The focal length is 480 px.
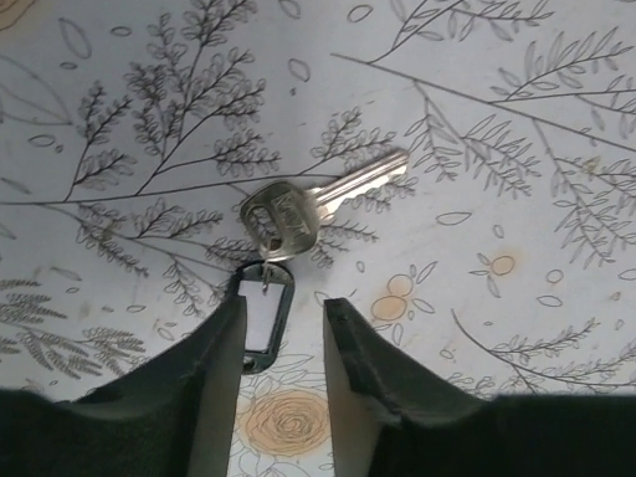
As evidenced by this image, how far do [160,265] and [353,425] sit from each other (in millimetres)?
96

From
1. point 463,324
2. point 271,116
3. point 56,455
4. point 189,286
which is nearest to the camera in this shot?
point 56,455

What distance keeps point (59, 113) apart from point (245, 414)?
0.410ft

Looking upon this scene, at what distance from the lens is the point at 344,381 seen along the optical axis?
0.08 m

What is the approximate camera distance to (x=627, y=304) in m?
0.19

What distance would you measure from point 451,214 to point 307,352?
7.0 centimetres

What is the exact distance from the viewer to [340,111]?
0.14 metres

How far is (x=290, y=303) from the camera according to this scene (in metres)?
0.16

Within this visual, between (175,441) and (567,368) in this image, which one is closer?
(175,441)

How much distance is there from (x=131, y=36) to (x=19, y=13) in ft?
0.08

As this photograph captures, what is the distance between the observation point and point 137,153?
131mm

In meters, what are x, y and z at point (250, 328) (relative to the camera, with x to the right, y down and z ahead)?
(-0.023, 0.031, 0.163)

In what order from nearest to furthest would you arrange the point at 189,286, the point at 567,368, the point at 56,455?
the point at 56,455
the point at 189,286
the point at 567,368

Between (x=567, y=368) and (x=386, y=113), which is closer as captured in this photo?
(x=386, y=113)

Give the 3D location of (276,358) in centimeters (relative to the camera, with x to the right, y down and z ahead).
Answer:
(-1.5, 4.3, 17.4)

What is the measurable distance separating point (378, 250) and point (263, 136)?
0.175 feet

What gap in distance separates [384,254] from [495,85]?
0.06m

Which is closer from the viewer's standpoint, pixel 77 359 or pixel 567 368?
pixel 77 359

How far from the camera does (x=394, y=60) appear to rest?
0.13 metres

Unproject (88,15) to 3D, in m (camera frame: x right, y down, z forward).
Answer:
(-0.055, -0.054, 0.113)

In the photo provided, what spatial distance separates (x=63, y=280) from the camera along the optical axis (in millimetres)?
145

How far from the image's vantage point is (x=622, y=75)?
14.4 cm

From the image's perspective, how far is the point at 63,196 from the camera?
13.3 cm
